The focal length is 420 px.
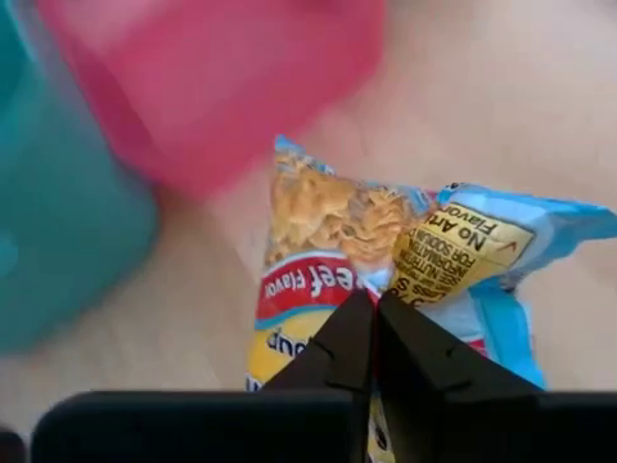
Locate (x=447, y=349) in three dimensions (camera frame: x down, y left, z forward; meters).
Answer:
(0.020, -0.024, 0.069)

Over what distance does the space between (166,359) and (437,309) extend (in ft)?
0.628

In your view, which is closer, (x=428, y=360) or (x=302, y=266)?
(x=428, y=360)

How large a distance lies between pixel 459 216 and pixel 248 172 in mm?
202

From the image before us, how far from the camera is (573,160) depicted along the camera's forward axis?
224 mm

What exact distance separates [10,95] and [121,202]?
24.4 cm

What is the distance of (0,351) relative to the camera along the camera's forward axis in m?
0.246

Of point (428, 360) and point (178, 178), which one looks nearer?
point (428, 360)

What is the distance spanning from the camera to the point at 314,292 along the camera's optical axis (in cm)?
11.2

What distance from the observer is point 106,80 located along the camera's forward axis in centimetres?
37.3

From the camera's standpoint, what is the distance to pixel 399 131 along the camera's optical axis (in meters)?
0.268

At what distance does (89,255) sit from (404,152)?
0.638ft

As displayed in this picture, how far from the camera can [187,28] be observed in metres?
0.384

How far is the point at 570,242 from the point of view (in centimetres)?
10.7

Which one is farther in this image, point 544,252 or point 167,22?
point 167,22

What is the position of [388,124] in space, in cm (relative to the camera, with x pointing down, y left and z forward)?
(-7.1, -5.4, 27.3)

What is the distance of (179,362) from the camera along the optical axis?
24.6 cm

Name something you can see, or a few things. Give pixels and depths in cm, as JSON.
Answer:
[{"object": "blue-and-yellow noodle packet", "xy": [346, 238], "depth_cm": 11.7}]
